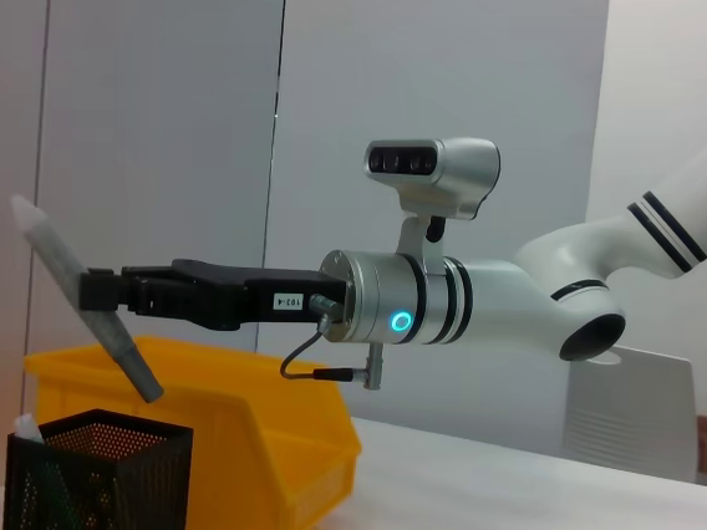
The segment joining the holder at (x=100, y=492) and the spot at (x=555, y=198) has a length of 68.8 centimeters.
Ranking the holder at (x=100, y=492) and the spot at (x=655, y=385) by depth, the farther comes out as the spot at (x=655, y=385).
The spot at (x=544, y=183) and the spot at (x=122, y=241) sit about 50.2 centimeters from each other.
The camera is separated from the spot at (x=244, y=498) by 49.6 centimeters.
